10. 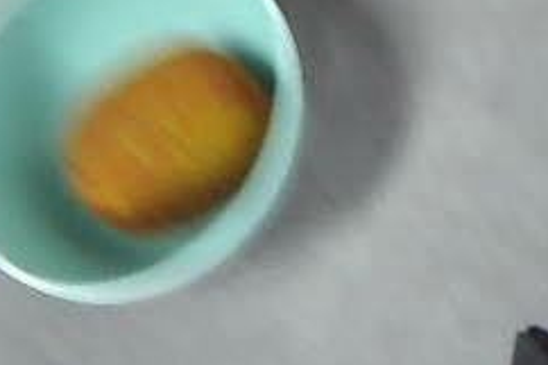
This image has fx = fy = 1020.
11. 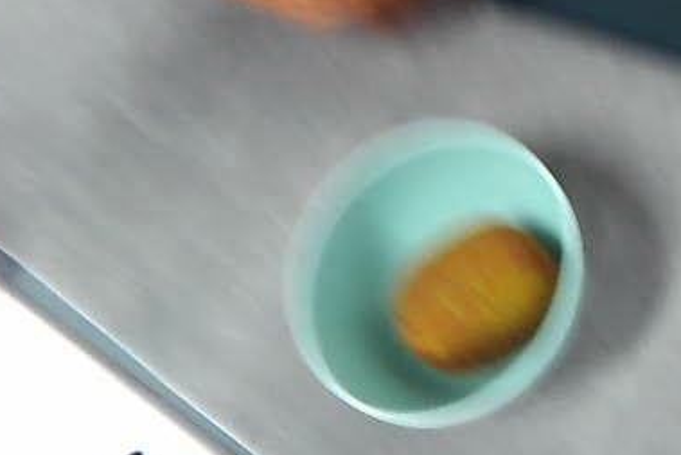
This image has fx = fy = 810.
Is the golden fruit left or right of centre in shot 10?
left
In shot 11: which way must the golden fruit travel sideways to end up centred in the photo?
left
